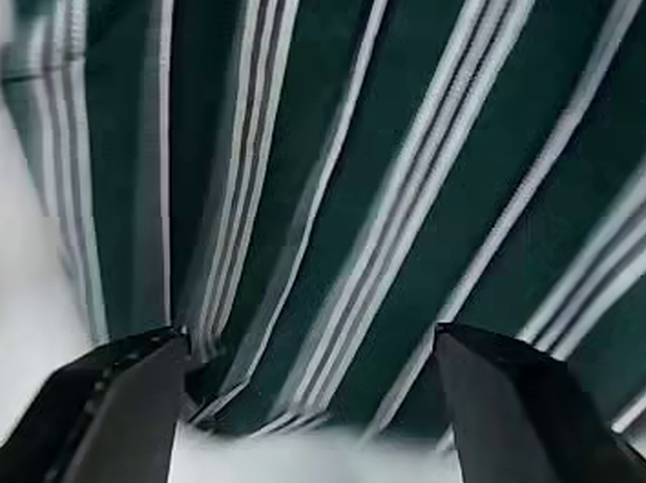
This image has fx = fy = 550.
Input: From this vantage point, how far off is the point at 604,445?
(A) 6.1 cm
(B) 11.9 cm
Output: (A) 6.1 cm
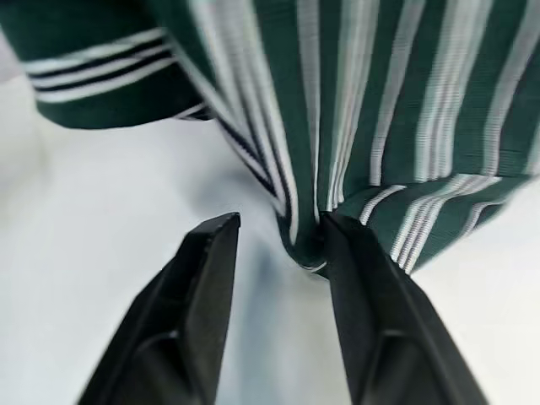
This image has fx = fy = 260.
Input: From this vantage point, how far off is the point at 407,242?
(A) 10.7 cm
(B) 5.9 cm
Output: (A) 10.7 cm
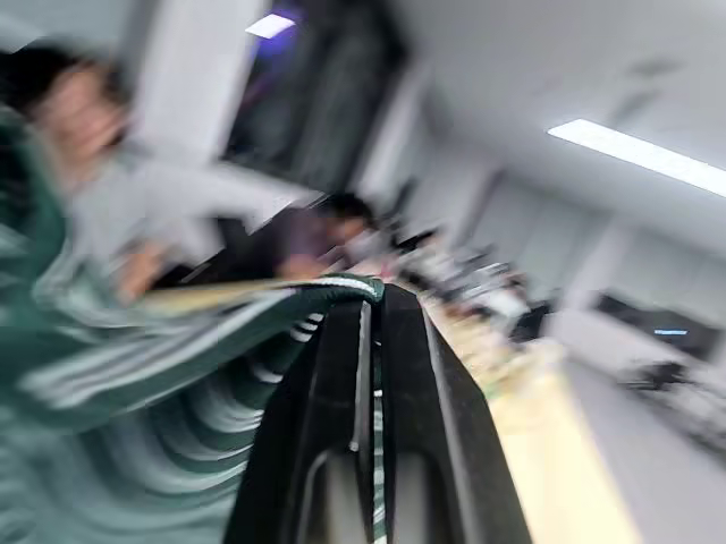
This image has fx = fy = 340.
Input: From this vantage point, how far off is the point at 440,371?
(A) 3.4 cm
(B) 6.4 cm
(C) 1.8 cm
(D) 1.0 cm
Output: (B) 6.4 cm
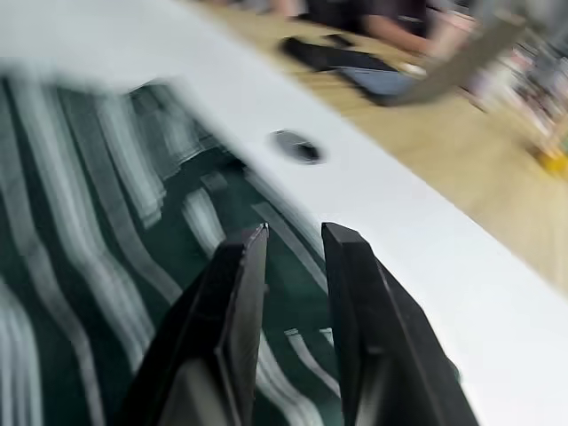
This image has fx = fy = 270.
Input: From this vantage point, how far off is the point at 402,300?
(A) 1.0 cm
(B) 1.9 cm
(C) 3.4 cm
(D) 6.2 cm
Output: (D) 6.2 cm
